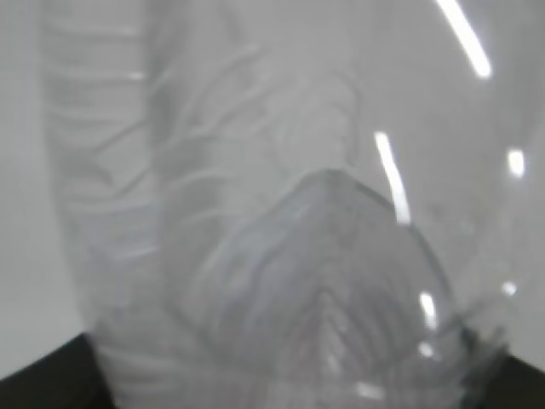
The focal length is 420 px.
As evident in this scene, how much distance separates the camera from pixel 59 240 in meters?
0.401

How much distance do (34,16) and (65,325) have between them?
29.2 cm

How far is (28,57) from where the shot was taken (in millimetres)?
338

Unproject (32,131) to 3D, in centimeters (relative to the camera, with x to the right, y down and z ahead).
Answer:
(-20.3, -4.8, 35.5)

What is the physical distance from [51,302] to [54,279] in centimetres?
2.3

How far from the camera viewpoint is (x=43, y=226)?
1.249 feet

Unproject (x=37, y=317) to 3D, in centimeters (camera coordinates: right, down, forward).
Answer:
(-22.1, 11.9, 39.2)

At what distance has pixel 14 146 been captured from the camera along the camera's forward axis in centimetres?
34.0

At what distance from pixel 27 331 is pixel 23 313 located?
0.066 ft

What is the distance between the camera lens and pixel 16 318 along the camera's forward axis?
0.371m

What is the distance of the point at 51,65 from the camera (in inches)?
14.15

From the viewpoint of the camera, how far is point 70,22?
370 mm

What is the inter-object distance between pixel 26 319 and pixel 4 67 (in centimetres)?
21.9

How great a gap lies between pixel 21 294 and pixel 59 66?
203 mm

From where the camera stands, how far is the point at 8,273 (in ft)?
1.169

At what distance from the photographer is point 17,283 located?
36.6cm

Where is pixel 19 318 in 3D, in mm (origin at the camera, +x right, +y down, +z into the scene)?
(-226, 114, 373)

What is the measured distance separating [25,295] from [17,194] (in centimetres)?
9.4
